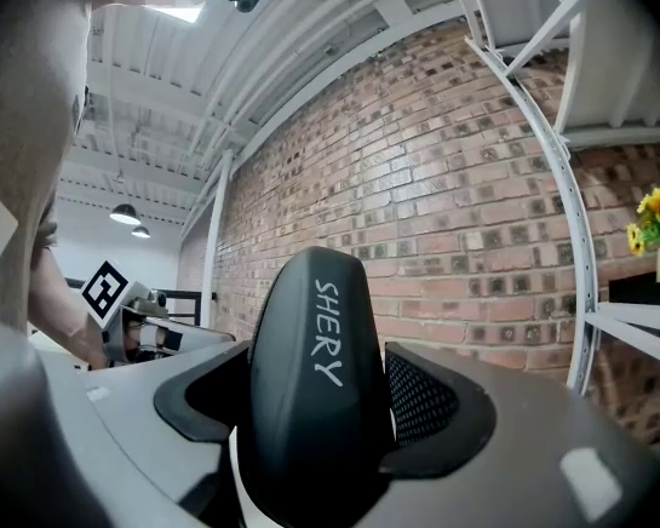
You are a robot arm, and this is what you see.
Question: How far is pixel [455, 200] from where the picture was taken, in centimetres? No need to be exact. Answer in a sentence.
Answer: The camera is separated from pixel [455, 200] by 45 cm.

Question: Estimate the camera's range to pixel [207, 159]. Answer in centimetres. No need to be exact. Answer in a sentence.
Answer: From the lens, pixel [207, 159] is about 179 cm away.

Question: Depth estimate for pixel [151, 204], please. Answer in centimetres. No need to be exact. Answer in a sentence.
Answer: The distance between the lens and pixel [151, 204] is 308 cm.

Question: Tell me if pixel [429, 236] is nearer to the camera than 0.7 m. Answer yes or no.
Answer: Yes.

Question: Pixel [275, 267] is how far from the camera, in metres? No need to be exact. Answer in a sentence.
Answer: Pixel [275, 267] appears at a camera distance of 1.00 m.

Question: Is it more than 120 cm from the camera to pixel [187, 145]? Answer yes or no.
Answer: Yes.

